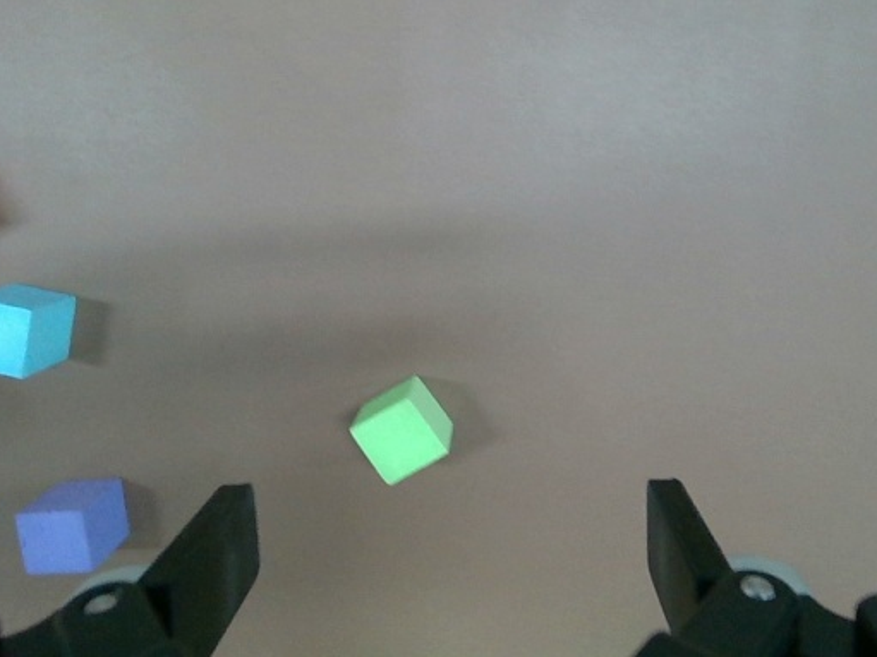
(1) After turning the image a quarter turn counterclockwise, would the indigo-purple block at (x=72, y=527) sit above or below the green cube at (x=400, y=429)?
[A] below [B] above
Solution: A
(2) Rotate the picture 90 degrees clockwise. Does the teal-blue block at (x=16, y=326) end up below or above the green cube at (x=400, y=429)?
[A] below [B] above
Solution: B
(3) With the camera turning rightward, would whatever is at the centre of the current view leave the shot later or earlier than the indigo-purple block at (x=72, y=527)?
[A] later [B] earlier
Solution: A
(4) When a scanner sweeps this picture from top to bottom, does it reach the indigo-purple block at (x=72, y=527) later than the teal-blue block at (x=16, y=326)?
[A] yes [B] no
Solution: A
